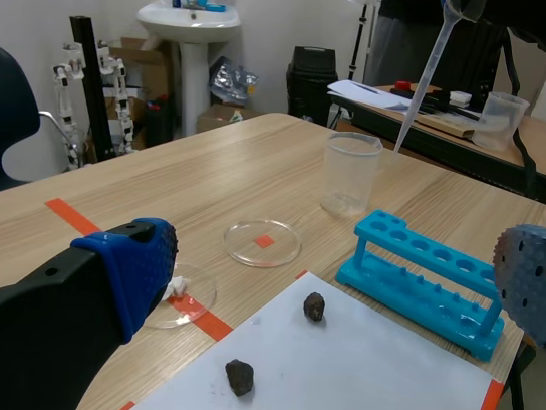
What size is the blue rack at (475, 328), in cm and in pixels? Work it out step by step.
True span ≈ 16.0 cm
Opposite edges: (358, 243), (503, 322)
Span in pixels = sqrt((503 - 358)^2 + (322 - 243)^2) = 165 px
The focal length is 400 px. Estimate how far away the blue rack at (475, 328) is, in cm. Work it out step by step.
Depth = focal length * true span / span in pixels = 400 * 16.0 / 165 = 38.8 cm
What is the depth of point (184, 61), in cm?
223.9
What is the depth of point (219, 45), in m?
2.381
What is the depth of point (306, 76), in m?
2.343
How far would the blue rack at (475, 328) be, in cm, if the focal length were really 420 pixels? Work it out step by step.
Depth = focal length * true span / span in pixels = 420 * 16.0 / 165 = 40.7 cm
